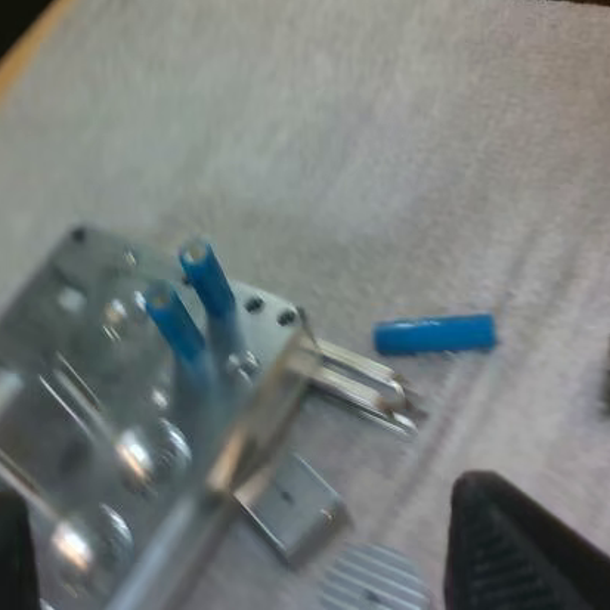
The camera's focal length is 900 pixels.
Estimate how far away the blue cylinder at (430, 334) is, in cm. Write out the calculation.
True span ~ 6.5 cm
Endpoints: (374, 338), (494, 330)
Span in pixels = sqrt((494 - 374)**2 + (338 - 330)**2) = 120 px
Depth = focal length * true span / span in pixels = 900 * 6.5 / 120 = 48.8 cm
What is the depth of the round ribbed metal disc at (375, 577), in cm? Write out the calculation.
True span ~ 4.3 cm
Endpoints: (325, 577), (420, 577)
Span in pixels = 420 - 325 = 95 px
Depth = focal length * true span / span in pixels = 900 * 4.3 / 95 = 40.7 cm
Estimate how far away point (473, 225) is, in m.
0.552
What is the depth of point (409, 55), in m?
0.661
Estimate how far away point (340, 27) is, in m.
0.707
